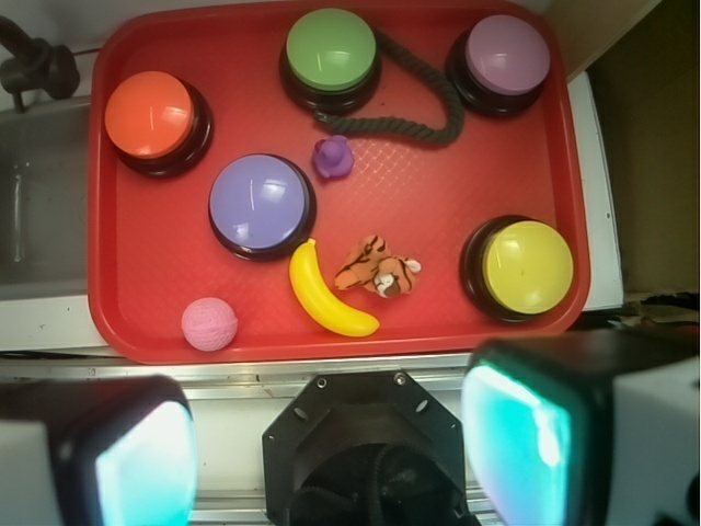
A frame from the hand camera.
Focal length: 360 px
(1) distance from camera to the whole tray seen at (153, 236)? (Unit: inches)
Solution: 11.6 in
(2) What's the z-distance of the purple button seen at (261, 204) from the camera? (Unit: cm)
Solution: 27.2 cm
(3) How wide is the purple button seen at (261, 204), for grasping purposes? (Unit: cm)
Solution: 8.2 cm
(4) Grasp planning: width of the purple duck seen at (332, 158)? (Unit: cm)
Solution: 3.2 cm
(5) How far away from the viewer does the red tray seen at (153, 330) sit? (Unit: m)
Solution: 0.289 m
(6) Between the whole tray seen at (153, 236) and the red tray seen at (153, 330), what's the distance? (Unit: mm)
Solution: 77 mm
